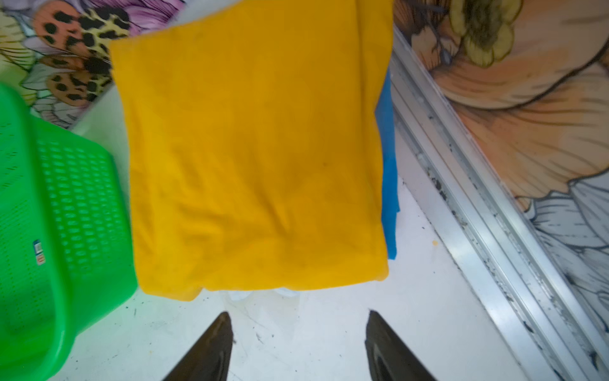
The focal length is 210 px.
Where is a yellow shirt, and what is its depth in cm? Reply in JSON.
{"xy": [250, 89], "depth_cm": 15.6}
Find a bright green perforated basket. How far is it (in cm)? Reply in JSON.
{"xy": [66, 251], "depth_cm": 18.7}
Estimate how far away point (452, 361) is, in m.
0.187
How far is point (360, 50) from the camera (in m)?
0.142
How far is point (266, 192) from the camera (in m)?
0.151
